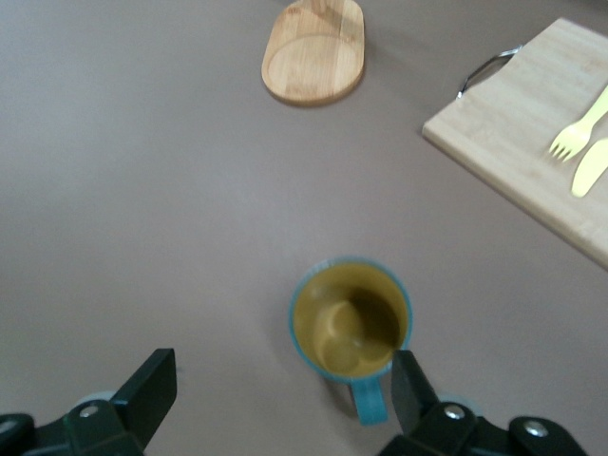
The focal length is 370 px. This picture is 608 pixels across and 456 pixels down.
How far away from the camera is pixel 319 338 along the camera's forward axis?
333 millimetres

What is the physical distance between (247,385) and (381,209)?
0.215 metres

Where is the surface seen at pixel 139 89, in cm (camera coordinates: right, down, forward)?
(-24.5, -20.8, 53.3)

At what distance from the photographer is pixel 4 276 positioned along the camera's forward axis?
418 millimetres

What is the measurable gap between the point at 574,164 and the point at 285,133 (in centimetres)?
31.0

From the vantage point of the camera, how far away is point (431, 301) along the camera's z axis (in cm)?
33.6

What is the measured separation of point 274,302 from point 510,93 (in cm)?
34.8

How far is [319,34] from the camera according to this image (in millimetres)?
514

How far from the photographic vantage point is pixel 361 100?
18.13 inches

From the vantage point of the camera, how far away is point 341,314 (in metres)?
0.341

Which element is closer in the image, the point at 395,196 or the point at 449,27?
the point at 395,196

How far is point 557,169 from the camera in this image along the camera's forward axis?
36.0cm

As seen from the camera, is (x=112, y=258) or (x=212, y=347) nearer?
(x=212, y=347)

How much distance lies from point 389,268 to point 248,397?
6.89 inches

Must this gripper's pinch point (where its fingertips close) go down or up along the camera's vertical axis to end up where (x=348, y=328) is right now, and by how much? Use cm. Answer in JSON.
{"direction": "down", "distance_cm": 2.5}

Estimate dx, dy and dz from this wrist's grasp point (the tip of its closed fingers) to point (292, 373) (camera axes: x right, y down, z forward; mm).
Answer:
(-3, 63, 161)

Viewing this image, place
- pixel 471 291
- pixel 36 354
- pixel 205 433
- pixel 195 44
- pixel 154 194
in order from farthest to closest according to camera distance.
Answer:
pixel 195 44 > pixel 154 194 > pixel 36 354 > pixel 471 291 > pixel 205 433

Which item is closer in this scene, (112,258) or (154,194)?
(112,258)

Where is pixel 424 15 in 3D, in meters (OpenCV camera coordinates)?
(0.166, -0.306, 0.516)

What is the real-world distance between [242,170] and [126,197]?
14.6 centimetres

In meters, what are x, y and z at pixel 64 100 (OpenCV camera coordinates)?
(-0.365, -0.198, 0.548)

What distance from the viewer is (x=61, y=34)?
0.630m

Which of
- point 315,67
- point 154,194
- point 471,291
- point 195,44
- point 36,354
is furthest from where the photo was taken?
point 195,44

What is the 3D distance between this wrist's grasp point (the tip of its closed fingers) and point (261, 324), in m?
0.190

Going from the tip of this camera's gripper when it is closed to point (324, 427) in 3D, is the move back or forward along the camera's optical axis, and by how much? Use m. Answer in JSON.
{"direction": "forward", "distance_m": 0.138}

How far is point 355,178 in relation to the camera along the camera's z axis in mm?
409

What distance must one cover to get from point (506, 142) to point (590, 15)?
252 mm
